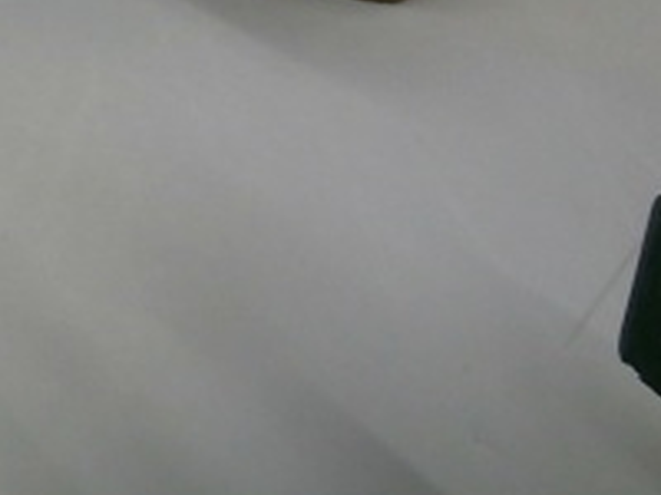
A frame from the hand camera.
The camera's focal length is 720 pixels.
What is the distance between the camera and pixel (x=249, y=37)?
20.1 centimetres
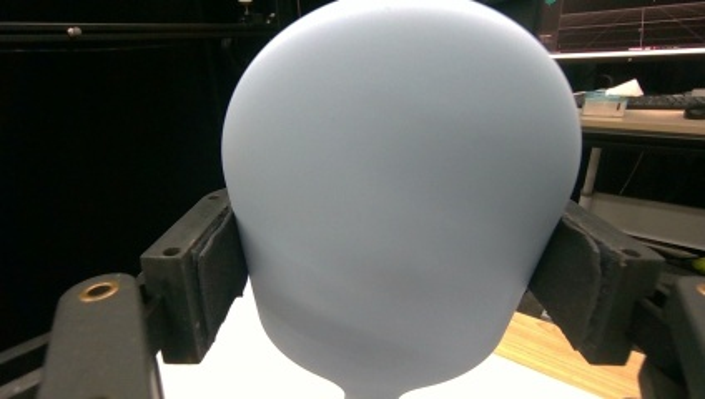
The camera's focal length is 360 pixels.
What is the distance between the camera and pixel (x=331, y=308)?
8.5 centimetres
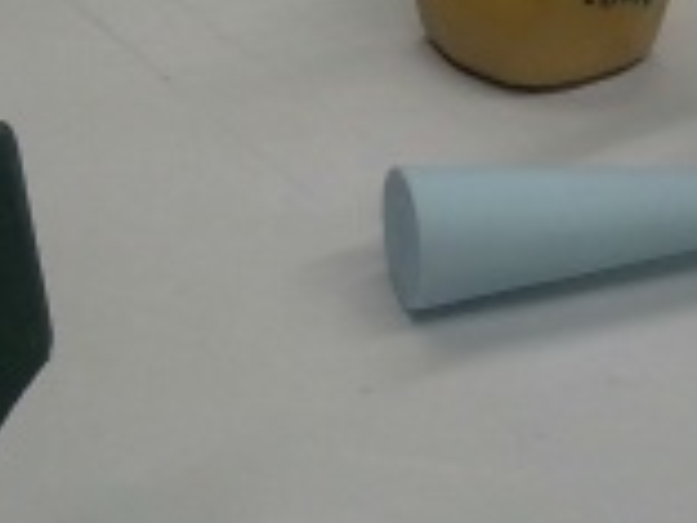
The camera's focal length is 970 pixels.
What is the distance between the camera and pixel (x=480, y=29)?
29.0 centimetres
